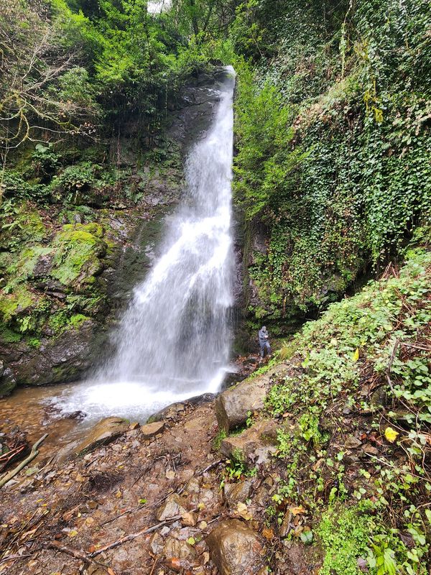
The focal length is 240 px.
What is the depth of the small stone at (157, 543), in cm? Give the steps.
Opposite edges: (159, 533), (153, 554)
Physical size ≈ 21.9 cm
Size in the image = √((159 − 153)² + (554 − 533)²) = 22 px
Depth = focal length × physical size ÷ size in the image = 240 × 21.9 ÷ 22 = 238.9 cm
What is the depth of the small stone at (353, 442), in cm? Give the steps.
Opposite edges: (344, 443), (362, 443)
Physical size ≈ 16.6 cm
Size in the image = 362 − 344 = 18 px
Depth = focal length × physical size ÷ size in the image = 240 × 16.6 ÷ 18 = 221.3 cm
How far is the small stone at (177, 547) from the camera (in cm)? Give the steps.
Opposite edges: (162, 549), (196, 553)
Physical size ≈ 32.7 cm
Size in the image = √((196 − 162)² + (553 − 549)²) = 34 px
Depth = focal length × physical size ÷ size in the image = 240 × 32.7 ÷ 34 = 230.8 cm
